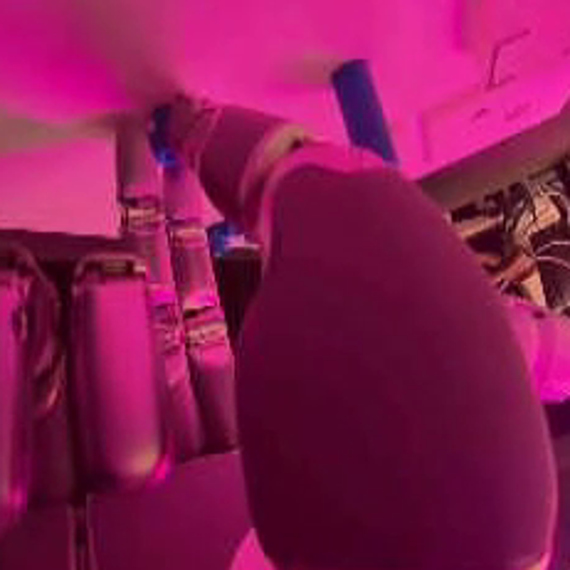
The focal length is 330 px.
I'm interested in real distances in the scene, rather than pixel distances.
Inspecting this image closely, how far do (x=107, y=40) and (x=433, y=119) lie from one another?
0.683 feet

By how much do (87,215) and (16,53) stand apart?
122mm

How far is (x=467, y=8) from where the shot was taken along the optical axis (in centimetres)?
11.4

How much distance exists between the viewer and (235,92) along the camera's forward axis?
0.128 meters

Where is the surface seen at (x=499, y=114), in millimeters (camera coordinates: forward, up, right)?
(227, 107, 178)

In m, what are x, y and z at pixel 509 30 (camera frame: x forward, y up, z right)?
(0.110, 0.085, 0.100)

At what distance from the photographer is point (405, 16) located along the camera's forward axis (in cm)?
11.3

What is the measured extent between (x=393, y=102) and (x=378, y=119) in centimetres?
7.7

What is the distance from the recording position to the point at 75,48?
77mm

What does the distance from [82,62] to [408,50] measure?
13.7 cm

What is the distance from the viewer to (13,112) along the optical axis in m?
0.085

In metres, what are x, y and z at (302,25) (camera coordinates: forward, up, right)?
(0.105, 0.074, 0.007)

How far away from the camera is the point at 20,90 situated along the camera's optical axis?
79 millimetres

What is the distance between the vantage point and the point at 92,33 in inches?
2.98

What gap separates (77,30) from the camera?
0.237 feet

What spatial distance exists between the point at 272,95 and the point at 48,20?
9.5 cm

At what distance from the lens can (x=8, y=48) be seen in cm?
6.4
